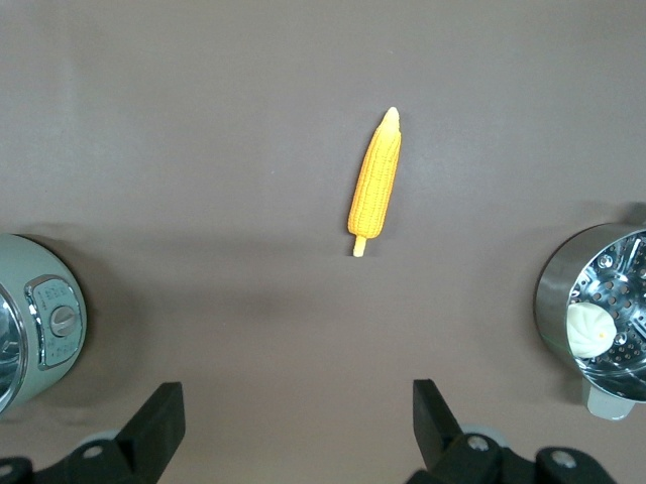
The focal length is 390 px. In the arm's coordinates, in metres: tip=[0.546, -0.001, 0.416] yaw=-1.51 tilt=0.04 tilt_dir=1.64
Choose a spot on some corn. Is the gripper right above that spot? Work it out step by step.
Corn: at (373, 191)
Where the gripper would land: (325, 251)
Offset right in the picture: about 0.067 m
Offset up in the picture: about 0.087 m
Picture right, in the arm's axes = (cos(yaw), sin(yaw)) = (cos(-1.51), sin(-1.51)) = (0.061, -0.998)
Picture up, in the arm's axes = (-sin(yaw), cos(yaw)) = (0.998, 0.061)
Move = offset right * picture right + offset up * picture up = 0.067 * (0.061, -0.998) + 0.087 * (0.998, 0.061) = (0.091, -0.062) m
Goal = tip + move = (0.546, -0.001) + (0.091, -0.062) = (0.637, -0.063) m
Length of the move = sqrt(0.091^2 + (-0.062)^2) = 0.110 m
Lined up (within 0.02 m)? 0.110 >= 0.02, so no
